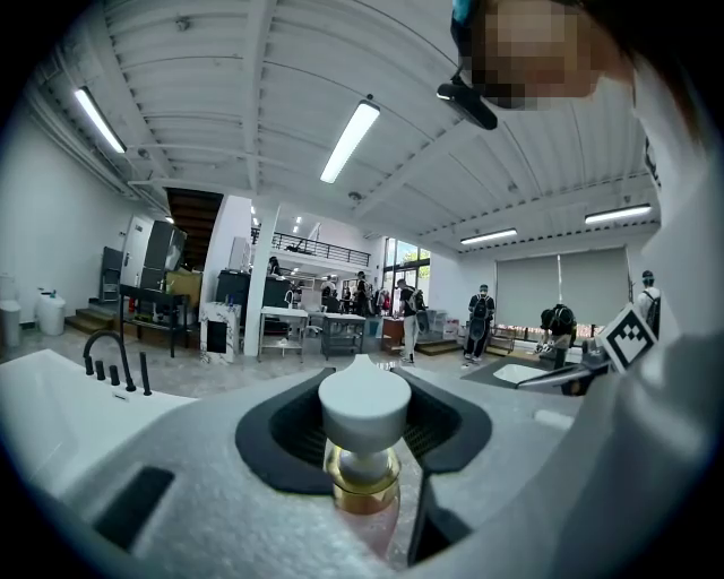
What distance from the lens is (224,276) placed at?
2.415m

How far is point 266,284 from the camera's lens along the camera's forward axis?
8.975ft

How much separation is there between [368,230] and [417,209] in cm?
111.5

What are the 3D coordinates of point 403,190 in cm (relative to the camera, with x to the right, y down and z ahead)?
(66.3, -151.3, 251.9)

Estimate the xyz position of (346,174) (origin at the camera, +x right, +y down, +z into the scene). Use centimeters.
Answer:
(-23.5, -163.8, 229.2)

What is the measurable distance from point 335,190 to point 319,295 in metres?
2.140

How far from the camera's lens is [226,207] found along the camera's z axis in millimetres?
2413

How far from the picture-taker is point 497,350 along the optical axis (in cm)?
349.3

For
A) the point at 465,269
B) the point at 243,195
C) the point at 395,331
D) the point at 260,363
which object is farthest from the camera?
the point at 465,269

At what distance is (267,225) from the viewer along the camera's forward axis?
2.540m

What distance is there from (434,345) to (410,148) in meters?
4.130

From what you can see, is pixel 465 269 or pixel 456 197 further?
pixel 465 269

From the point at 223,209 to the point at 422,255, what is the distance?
5249mm

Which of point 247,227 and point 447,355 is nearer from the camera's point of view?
point 447,355

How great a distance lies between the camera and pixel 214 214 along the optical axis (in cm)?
262.2

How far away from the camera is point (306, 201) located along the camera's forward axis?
2867 mm

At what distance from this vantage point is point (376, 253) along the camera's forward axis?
587.4 cm
